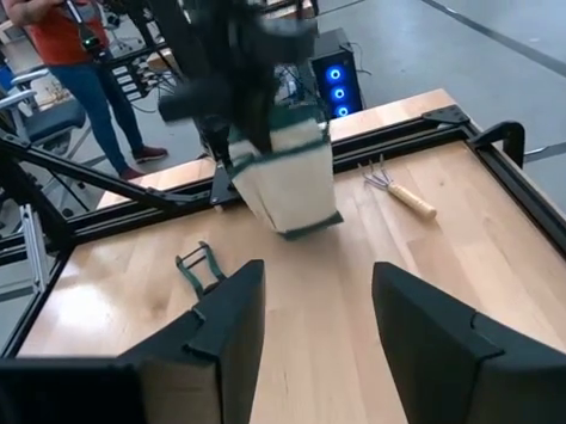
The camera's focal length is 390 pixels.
Question: distance from camera to the wooden handle? Tell me briefly.
Answer: 0.504 m or so.

Question: I need to line up with the wooden handle. How far sideways? Tell me briefly.
Answer: Close to 0.168 m right.

